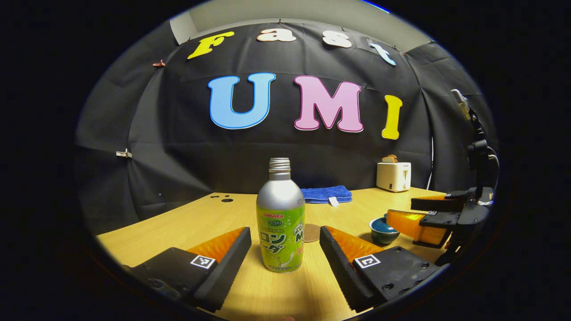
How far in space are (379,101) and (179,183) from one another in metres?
1.215

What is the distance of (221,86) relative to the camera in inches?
21.21

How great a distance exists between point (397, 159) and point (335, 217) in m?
0.622

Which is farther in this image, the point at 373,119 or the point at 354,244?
the point at 373,119

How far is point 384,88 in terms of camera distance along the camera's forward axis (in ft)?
1.940

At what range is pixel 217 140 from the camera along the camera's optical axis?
59.5 centimetres

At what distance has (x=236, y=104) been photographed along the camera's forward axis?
0.563m

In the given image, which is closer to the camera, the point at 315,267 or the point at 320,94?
the point at 315,267

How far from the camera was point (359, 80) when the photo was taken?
0.584 m

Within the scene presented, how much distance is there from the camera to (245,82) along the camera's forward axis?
0.549m

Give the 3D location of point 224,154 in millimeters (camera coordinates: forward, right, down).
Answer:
(612, -282, -44)

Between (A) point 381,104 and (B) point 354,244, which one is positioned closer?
(B) point 354,244

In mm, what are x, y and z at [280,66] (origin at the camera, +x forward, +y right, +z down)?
(543, -25, -530)

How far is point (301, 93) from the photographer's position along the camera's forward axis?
576mm

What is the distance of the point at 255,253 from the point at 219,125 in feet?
1.887

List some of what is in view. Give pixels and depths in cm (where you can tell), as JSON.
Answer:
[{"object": "round brown coaster", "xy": [312, 232], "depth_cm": 31.1}, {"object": "water bottle", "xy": [280, 222]}, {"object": "teacup", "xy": [383, 229], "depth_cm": 18.7}, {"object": "wooden table", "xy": [201, 214], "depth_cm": 40.1}]

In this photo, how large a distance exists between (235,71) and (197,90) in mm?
222

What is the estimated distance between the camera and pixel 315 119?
60.5 cm
